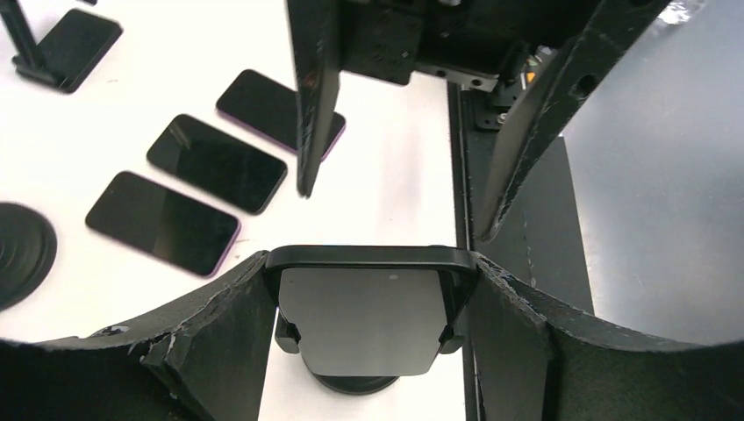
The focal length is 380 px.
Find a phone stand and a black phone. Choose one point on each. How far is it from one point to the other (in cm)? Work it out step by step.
Phone stand: at (55, 61), depth: about 44.6 cm
Black phone: at (195, 151), depth: about 42.4 cm
Difference across the image: about 20.9 cm
Depth difference = 44.6 - 42.4 = 2.2 cm
Distance = sqrt(difference across the image^2 + depth difference^2) = sqrt(20.9^2 + 2.2^2) = 21.0 cm
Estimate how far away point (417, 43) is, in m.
0.181
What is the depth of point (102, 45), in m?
0.460
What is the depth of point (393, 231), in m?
0.419
